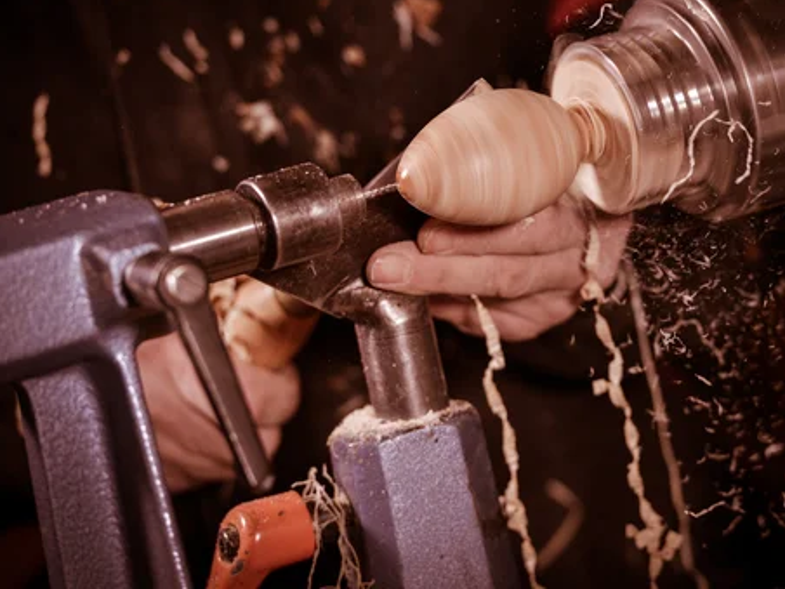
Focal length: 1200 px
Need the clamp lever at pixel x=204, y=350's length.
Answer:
80 millimetres
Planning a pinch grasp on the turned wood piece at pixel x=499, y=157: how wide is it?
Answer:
46 millimetres
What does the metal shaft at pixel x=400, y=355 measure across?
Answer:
29 millimetres
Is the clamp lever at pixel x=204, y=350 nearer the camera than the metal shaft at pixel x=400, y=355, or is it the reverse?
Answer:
The clamp lever
